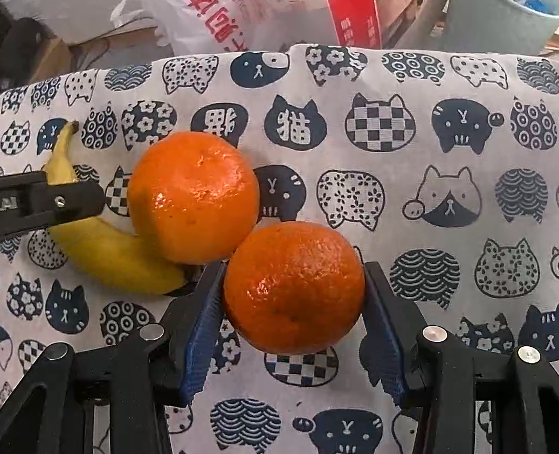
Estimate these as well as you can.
Query: How far into the scene is the large orange at [194, 197], counting from the camera?
A) 73 mm B) 145 mm C) 37 mm D) 19 mm
Result: B)
Query: Checking: how far is the surface at [54, 218] from my camera right now?
A) 179 mm B) 122 mm
Result: B)
Query: If I'm looking through this camera, how far away is the surface at [14, 274]?
A) 39 mm B) 67 mm C) 115 mm D) 198 mm
Result: D)
Query: Can you see whether the surface at [113, 168] or the yellow banana at [113, 249] is farther from the camera?
A) the surface at [113, 168] B) the yellow banana at [113, 249]
Result: A)
